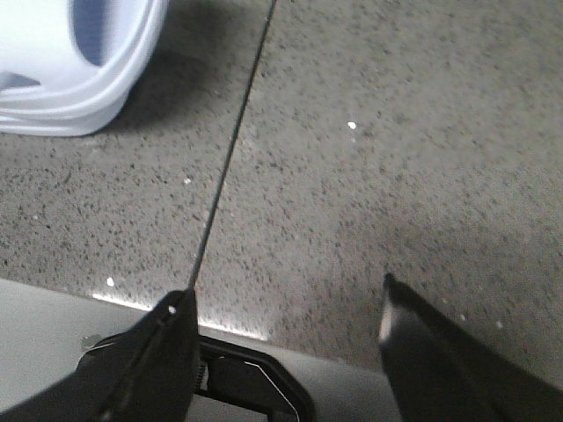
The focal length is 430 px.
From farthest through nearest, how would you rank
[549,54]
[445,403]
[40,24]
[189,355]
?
[549,54], [40,24], [189,355], [445,403]

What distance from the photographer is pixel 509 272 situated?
25.1 centimetres

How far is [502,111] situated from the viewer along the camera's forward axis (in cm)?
27.4

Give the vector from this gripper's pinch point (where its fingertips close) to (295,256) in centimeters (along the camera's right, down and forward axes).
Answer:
(0.7, 0.2, 14.8)

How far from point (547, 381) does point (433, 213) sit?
0.108 metres

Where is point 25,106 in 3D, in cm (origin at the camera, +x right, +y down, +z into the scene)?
(-14.7, -5.4, 25.3)

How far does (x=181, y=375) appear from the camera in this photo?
10.0 centimetres

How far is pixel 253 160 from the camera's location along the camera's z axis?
0.282 meters

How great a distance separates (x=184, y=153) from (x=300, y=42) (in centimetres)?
11.0

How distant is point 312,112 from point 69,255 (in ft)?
0.596

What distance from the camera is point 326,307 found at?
0.256 meters

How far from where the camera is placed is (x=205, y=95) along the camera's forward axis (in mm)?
296

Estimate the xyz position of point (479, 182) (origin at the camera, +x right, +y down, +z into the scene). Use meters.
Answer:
(0.122, -0.011, 0.265)

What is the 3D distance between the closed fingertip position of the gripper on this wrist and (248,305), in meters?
0.149

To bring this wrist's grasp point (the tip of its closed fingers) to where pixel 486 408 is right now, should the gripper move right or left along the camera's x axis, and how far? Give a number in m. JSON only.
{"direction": "right", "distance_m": 0.027}

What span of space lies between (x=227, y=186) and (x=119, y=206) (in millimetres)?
72

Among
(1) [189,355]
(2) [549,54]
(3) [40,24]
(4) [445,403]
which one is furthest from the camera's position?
(2) [549,54]

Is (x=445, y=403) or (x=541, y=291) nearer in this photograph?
(x=445, y=403)

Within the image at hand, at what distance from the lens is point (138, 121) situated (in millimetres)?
297

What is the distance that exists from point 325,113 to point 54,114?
164 millimetres

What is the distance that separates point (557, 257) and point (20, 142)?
349 mm

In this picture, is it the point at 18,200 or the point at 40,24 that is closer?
the point at 40,24

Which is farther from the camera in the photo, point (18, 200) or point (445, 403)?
point (18, 200)

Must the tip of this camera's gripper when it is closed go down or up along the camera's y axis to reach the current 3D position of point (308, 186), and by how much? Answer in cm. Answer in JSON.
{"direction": "up", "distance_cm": 4.1}

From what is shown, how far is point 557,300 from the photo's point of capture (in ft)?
0.803

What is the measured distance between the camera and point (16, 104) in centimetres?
25.0

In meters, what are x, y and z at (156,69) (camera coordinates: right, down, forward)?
(-0.086, -0.092, 0.305)
